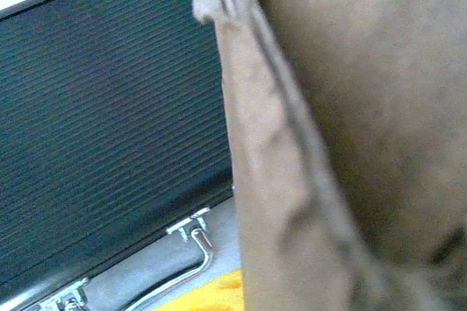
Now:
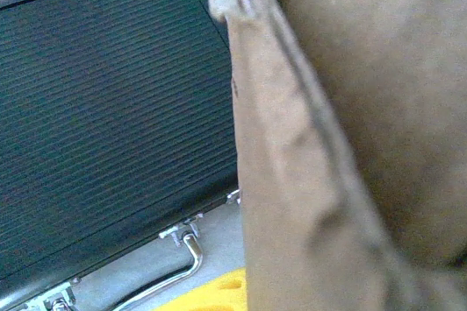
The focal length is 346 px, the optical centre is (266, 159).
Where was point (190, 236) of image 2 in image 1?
[198, 230]
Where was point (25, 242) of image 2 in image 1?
[32, 241]
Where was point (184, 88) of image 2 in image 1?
[183, 80]
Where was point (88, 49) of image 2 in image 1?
[87, 50]
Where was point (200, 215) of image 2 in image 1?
[206, 208]
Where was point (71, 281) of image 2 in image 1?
[81, 280]
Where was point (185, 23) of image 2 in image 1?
[181, 17]
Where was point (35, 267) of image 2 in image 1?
[43, 266]
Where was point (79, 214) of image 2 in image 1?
[84, 211]
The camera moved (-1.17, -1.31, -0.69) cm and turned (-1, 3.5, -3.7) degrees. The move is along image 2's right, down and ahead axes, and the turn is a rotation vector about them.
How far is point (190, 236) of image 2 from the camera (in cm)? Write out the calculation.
In image 1: (198, 230)
Lens distortion: small
Without the rotation = (198, 230) rotated by (1, -3.5, 3.7) degrees = (172, 219)
Shift in x = 172 - 190 = -18 px
Pixels from centre = 172 - 266 = -94 px
Depth = (focal length * move right - pixels from centre * move ahead) / shift = (346 * (-1.17) - (-94) * (-0.69)) / (-18) = (-404.82 - 64.86) / (-18) = -469.68 / (-18) = 26.1 cm
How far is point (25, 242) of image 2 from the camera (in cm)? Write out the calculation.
In image 1: (32, 241)
Lens distortion: small
Without the rotation = (32, 241) rotated by (1, -3.5, 3.7) degrees = (-4, 222)
Shift in x = -4 - 25 = -29 px
Pixels from centre = -4 - 266 = -270 px
Depth = (focal length * move right - pixels from centre * move ahead) / shift = (346 * (-1.17) - (-270) * (-0.69)) / (-29) = (-404.82 - 186.3) / (-29) = -591.12 / (-29) = 20.4 cm
